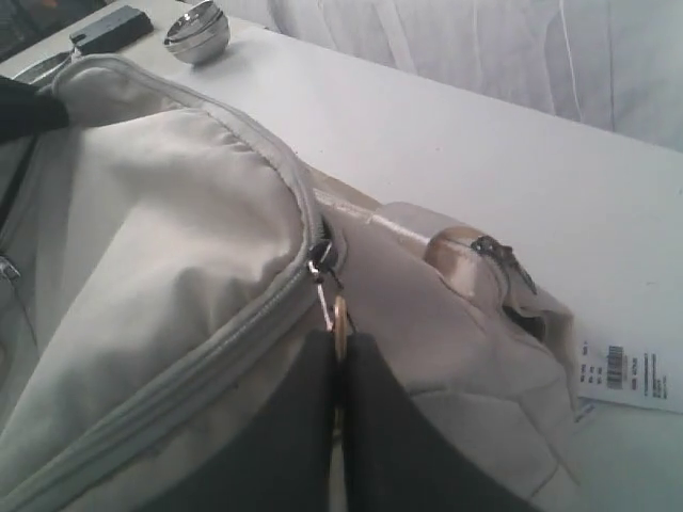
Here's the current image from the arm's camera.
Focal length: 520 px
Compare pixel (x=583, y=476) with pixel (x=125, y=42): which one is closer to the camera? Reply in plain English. Pixel (x=583, y=476) is closest.
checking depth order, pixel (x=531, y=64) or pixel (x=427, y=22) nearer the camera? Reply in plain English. Pixel (x=531, y=64) is in front.
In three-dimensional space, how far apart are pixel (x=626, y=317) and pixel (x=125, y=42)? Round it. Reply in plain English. My estimate is 58in.
